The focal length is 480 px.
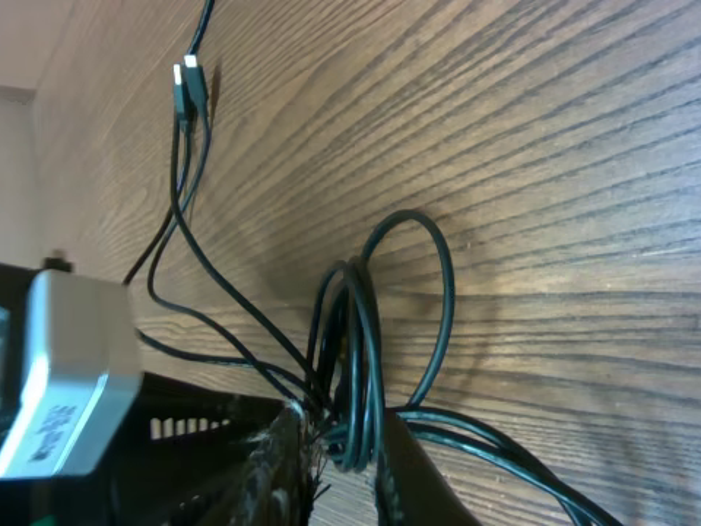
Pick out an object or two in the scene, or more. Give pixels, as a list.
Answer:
- cables (447,278)

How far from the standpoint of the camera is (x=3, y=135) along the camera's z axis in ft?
2.597

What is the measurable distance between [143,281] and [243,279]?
0.637 ft

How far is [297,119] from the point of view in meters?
0.266

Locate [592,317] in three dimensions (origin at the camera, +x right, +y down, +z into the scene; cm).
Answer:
(8.2, 1.9, 16.0)

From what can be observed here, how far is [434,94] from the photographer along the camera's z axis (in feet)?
0.649

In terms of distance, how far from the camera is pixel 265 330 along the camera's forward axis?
0.312m

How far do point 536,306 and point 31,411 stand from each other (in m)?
0.160

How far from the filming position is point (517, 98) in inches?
6.75

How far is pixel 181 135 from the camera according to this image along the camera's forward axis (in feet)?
1.220

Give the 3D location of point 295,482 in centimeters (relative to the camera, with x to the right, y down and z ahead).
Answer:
(-0.8, 3.0, 6.6)

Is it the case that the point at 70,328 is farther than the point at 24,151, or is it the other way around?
the point at 24,151

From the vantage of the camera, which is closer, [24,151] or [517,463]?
[517,463]

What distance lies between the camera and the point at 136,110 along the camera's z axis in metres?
0.444

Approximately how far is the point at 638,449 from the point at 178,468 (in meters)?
0.153

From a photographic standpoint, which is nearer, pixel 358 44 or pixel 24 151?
pixel 358 44

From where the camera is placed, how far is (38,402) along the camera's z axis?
4.61 inches

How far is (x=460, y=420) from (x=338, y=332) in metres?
0.078
